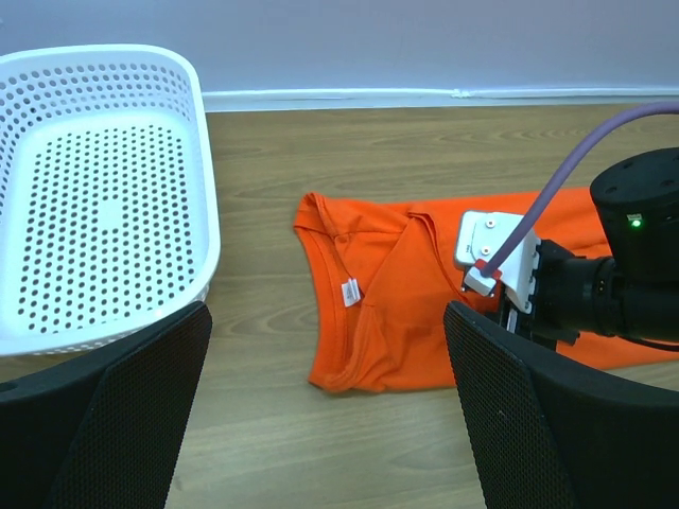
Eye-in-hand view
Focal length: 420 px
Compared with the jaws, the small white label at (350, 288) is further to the right in the image.
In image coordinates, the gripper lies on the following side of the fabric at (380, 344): left.
